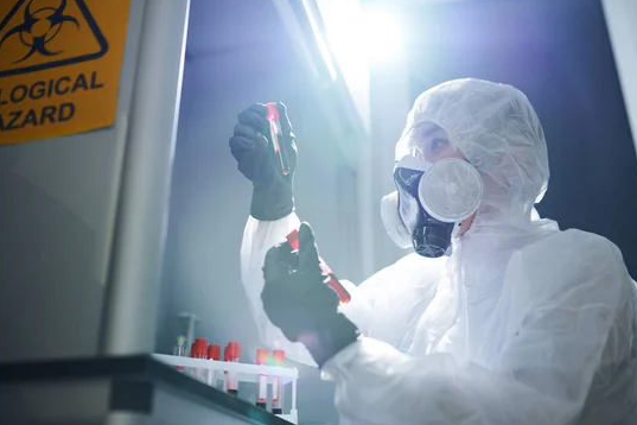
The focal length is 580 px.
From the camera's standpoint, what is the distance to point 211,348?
105cm

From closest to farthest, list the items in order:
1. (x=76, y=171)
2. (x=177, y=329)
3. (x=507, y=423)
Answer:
(x=76, y=171) → (x=507, y=423) → (x=177, y=329)

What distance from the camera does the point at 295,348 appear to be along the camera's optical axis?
1174mm

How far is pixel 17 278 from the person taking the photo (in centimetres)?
60

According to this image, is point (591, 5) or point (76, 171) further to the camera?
point (591, 5)

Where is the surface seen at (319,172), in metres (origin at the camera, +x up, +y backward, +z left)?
(0.11, -1.60, 0.00)

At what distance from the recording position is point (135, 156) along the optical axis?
592 millimetres

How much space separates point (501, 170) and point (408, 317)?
1.19ft

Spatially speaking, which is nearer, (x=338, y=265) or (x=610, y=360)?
(x=610, y=360)

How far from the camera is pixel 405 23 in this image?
2136 mm

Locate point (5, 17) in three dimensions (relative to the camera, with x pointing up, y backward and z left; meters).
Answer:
(0.24, -0.72, 0.39)

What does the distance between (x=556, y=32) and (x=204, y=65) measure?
131 centimetres

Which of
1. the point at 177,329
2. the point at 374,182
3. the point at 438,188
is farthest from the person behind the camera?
the point at 374,182

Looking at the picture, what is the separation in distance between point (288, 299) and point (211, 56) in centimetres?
81

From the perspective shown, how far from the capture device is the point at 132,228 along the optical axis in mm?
567

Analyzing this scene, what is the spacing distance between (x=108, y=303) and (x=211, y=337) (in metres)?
0.90

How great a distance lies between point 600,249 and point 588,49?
52.2 inches

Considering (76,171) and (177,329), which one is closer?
(76,171)

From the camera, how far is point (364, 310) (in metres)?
1.23

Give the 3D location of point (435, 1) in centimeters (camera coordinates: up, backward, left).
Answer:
(79, -215, -44)

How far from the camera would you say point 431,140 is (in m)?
1.20

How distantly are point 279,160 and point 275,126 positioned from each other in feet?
0.22

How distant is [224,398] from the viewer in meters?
0.61
